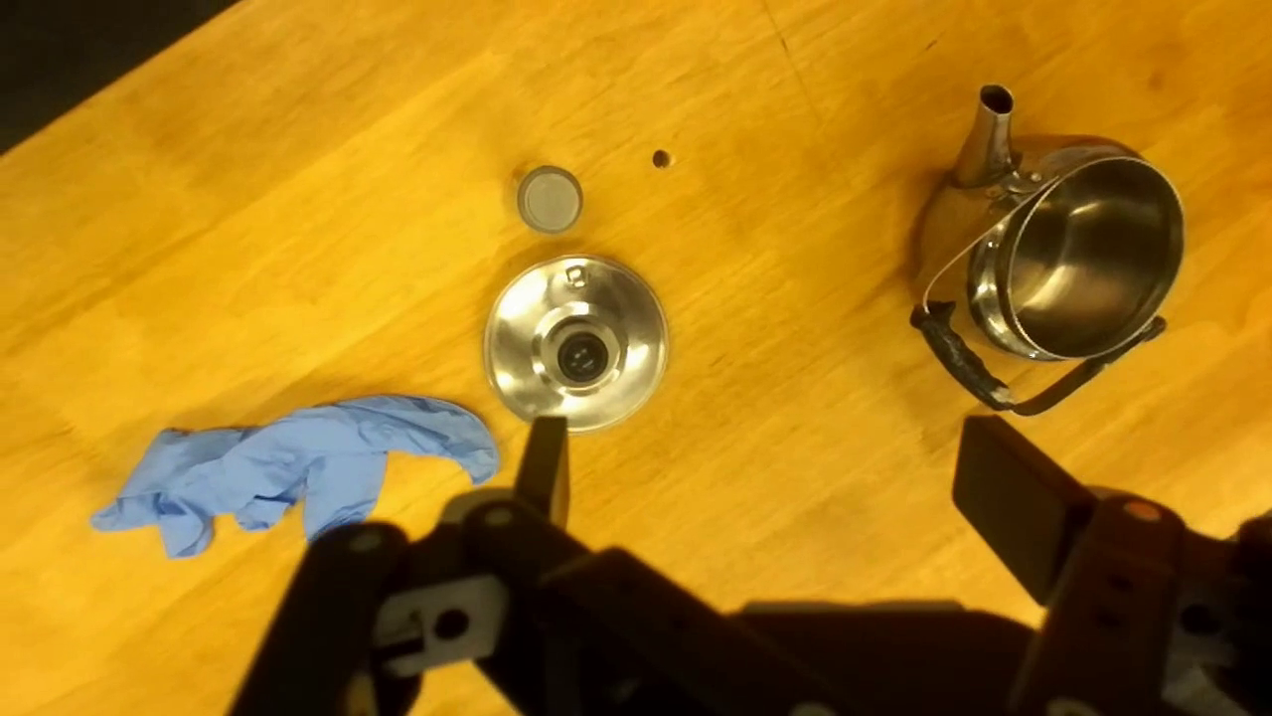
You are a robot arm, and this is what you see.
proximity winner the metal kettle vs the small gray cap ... the small gray cap
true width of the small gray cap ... 2.7 centimeters
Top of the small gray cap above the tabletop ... 5.9 centimeters
